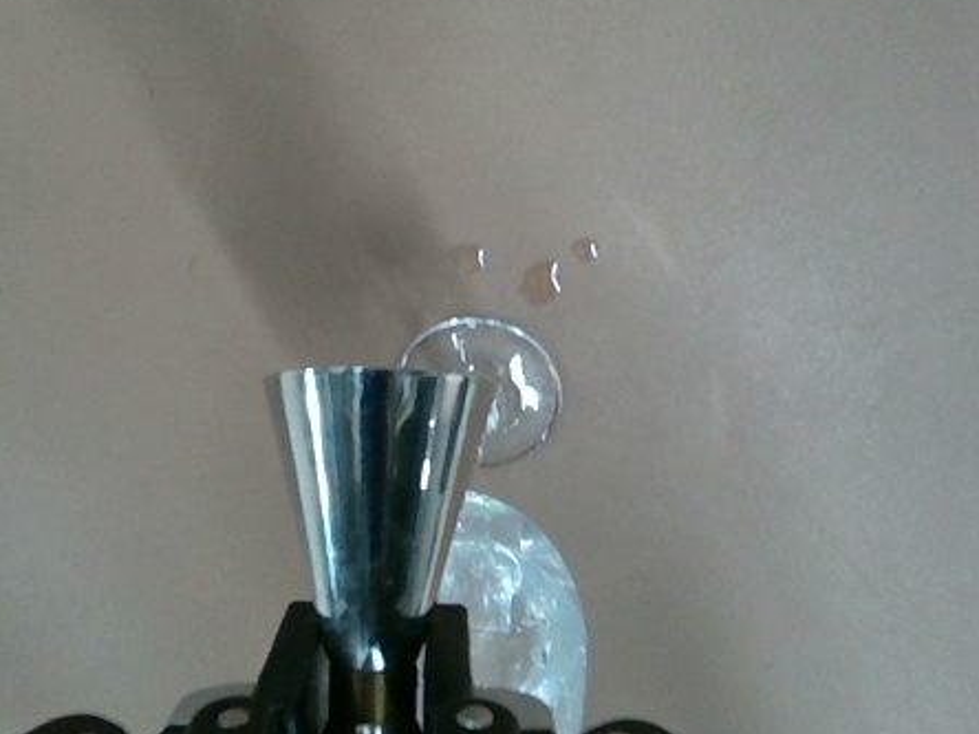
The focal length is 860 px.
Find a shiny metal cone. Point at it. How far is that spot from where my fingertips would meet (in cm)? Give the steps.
Where the fingertips would meet: at (374, 687), depth ≈ 16.4 cm
Shiny metal cone: at (380, 441), depth ≈ 13.4 cm
Forward = object depth - fingertip depth = 13.4 - 16.4 = -3.0 cm
Right of the fingertips ≈ 0.3 cm
Down from the fingertips ≈ -5.0 cm
Straight-line distance = √(forward² + right² + down²) = √((-3.0)² + 0.3² + (-5.0)²) = 5.8 cm
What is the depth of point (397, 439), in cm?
13.4
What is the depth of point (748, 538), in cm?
37.4
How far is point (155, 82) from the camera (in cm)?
31.5
